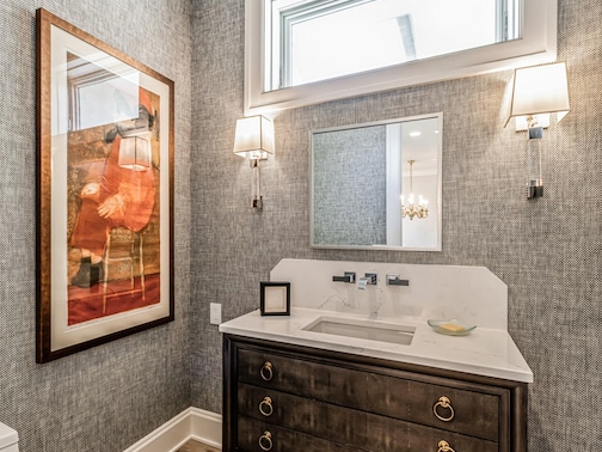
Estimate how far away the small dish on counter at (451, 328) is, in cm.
150.8
